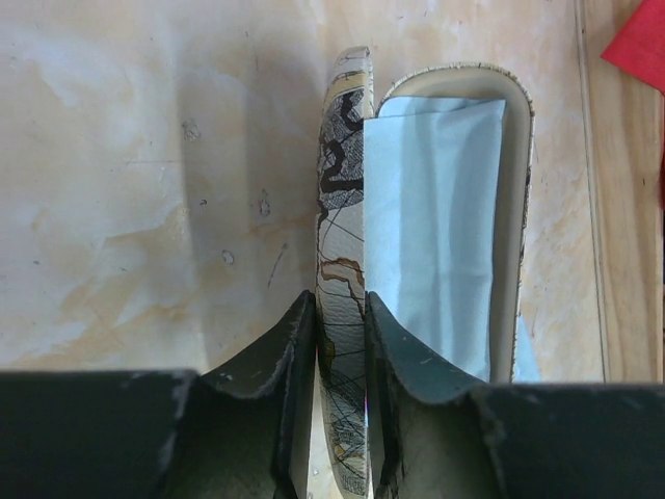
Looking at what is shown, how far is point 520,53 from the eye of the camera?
26.6 centimetres

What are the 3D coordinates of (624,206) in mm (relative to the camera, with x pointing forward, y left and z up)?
(357, -256, 39)

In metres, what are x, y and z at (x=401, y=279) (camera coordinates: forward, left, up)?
(0.178, -0.028, -0.013)

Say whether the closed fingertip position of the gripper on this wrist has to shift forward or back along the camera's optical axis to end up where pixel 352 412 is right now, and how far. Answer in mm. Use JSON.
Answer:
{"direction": "back", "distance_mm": 25}

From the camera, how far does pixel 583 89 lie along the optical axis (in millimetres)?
332

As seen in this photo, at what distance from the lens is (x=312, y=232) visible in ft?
0.583

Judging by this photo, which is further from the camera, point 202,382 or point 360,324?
point 360,324

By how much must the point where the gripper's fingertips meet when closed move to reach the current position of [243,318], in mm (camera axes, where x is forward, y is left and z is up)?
(13, 38, -8)

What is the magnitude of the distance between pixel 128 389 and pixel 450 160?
0.154m

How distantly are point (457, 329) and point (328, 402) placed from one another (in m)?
0.079

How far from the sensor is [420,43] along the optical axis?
204mm

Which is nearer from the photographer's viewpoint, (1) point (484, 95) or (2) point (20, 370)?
(2) point (20, 370)

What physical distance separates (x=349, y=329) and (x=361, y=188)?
0.134ft

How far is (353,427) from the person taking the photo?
0.126 meters

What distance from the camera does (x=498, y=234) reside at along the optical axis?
166mm

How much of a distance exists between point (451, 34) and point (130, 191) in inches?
7.28

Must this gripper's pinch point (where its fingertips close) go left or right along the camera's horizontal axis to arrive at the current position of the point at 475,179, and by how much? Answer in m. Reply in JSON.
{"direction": "right", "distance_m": 0.055}

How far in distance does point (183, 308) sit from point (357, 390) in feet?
0.227

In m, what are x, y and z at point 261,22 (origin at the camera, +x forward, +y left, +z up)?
(0.149, 0.028, 0.084)

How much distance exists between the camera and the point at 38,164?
11.3cm

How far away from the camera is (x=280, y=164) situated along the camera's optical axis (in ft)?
0.534

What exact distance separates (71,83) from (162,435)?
4.82 inches

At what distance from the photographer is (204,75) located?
0.455ft

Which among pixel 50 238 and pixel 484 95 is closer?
pixel 50 238

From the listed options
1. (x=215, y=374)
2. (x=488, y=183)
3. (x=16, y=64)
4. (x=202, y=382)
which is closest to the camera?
(x=202, y=382)

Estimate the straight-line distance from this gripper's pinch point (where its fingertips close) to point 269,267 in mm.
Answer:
36

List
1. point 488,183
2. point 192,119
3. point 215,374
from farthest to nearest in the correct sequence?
point 488,183 > point 192,119 > point 215,374
